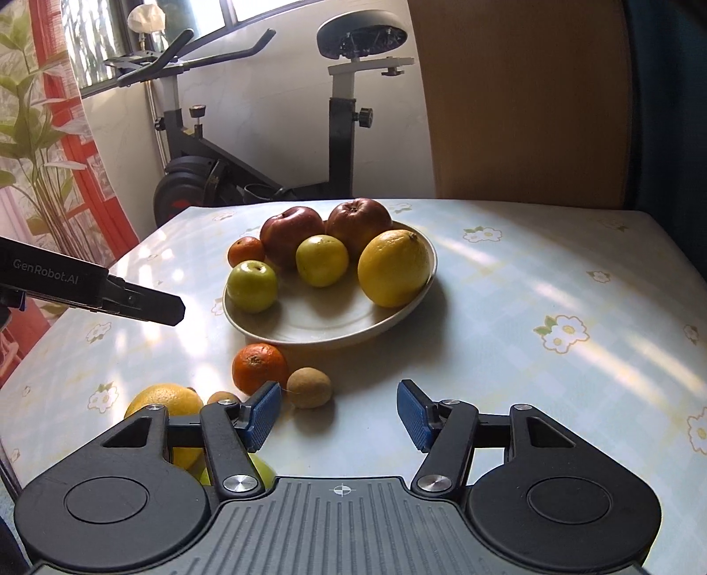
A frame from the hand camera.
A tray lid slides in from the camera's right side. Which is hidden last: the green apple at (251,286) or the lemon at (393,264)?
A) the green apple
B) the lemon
A
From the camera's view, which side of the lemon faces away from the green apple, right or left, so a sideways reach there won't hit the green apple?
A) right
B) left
A
